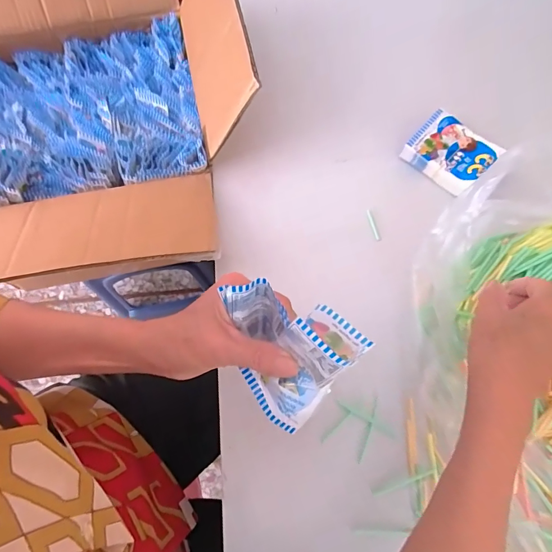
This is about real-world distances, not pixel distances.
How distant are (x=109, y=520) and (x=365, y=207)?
381 mm

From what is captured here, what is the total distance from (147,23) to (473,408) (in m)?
0.613

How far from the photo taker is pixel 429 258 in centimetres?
37.4

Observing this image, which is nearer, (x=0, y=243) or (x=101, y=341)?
(x=101, y=341)

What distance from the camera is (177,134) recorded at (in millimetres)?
475

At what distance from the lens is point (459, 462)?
257 millimetres

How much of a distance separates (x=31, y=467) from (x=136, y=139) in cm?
36.4

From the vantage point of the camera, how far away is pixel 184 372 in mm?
280

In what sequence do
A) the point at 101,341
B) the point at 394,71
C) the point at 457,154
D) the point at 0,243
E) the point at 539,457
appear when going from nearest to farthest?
1. the point at 101,341
2. the point at 539,457
3. the point at 0,243
4. the point at 457,154
5. the point at 394,71

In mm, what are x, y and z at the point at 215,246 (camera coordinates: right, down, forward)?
(-59, -29, 374)

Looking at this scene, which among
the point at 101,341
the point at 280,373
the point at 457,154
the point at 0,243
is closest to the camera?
the point at 280,373

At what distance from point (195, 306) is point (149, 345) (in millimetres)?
45

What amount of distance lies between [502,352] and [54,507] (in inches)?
12.14

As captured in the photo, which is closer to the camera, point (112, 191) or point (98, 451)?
point (98, 451)

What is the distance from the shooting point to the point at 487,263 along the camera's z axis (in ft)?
1.324

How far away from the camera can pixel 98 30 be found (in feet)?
1.773

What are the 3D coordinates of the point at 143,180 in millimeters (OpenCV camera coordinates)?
(-154, -111, 448)

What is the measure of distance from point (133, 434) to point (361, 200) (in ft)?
1.261

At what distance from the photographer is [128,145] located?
0.459 metres

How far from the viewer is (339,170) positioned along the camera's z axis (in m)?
0.474

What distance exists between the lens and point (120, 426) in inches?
17.44

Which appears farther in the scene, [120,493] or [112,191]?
[112,191]

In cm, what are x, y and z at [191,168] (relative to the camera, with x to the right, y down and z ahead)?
(-9.8, -12.4, 44.8)
